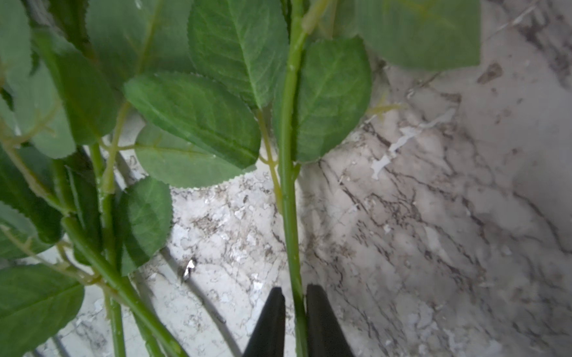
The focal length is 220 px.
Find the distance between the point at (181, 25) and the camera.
around 0.089 m
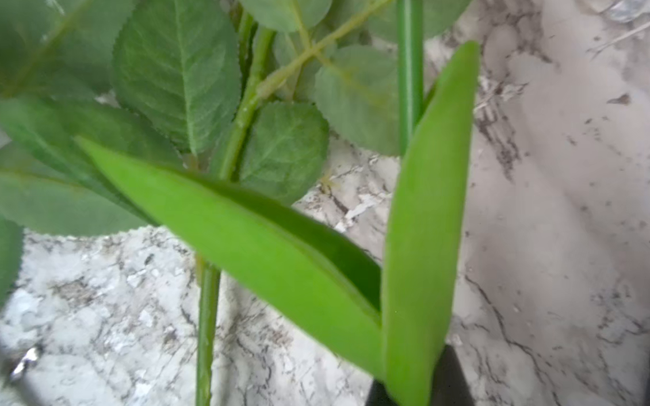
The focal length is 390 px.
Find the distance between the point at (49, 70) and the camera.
around 0.146 m
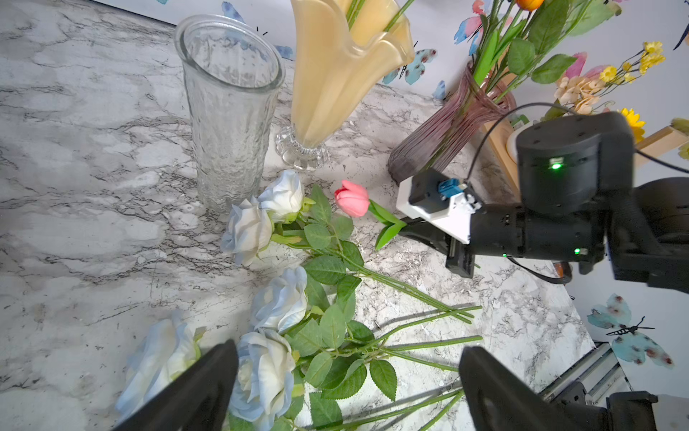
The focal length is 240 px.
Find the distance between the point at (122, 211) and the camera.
around 0.279 m
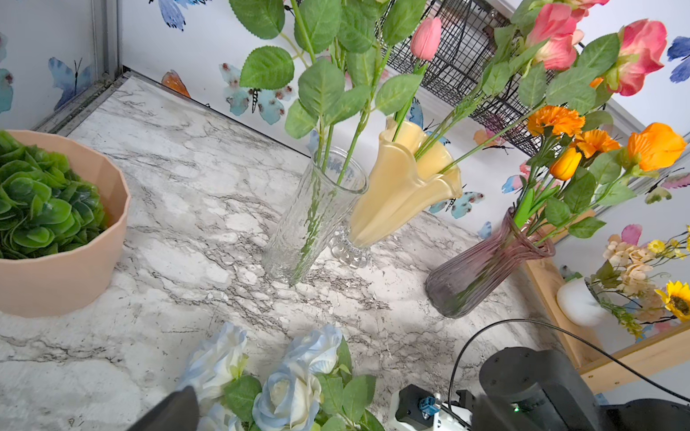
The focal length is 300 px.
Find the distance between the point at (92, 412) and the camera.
around 0.256 m
